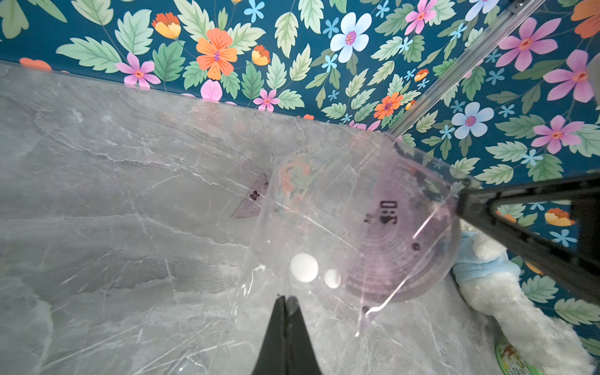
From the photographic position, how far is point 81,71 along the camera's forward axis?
342 mm

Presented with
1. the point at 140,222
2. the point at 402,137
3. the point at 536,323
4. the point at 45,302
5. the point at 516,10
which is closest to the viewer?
the point at 45,302

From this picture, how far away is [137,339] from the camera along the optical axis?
8.03 inches

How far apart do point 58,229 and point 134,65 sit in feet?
0.908

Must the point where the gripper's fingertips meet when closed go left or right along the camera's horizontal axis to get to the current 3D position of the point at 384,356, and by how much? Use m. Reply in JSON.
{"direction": "right", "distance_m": 0.136}

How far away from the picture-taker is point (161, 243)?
0.254m

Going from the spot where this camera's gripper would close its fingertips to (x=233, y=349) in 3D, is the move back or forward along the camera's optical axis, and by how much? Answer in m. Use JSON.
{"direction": "forward", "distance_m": 0.136}

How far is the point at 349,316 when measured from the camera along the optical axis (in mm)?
309

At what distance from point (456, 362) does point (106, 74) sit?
29.45 inches

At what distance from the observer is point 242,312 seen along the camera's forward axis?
25.3 cm

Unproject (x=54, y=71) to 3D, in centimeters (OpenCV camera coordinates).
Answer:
(-36.0, -16.9, 31.9)

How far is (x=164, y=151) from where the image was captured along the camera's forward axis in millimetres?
320

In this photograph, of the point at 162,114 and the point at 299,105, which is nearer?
the point at 162,114

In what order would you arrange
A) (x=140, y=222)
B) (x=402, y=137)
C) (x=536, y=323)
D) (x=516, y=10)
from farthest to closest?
(x=402, y=137) > (x=516, y=10) > (x=536, y=323) > (x=140, y=222)

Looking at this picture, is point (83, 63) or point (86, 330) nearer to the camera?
point (86, 330)

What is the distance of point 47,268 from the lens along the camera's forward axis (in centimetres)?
20.2

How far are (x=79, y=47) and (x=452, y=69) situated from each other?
2.649 ft

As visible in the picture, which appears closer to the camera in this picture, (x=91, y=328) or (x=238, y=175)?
(x=91, y=328)

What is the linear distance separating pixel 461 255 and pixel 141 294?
53.7 cm

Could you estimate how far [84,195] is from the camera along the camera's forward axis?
0.246 m

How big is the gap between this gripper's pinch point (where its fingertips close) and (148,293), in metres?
0.207

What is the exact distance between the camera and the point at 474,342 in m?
0.391

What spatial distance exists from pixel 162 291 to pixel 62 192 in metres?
0.157

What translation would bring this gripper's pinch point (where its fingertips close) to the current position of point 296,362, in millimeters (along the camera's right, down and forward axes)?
(2, -3, -34)

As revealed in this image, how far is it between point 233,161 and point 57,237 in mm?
226

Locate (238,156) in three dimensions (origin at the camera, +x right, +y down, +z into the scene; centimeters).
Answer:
(-9.2, -5.4, 37.7)

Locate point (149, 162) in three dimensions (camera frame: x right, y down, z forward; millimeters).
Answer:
(-201, -36, 301)
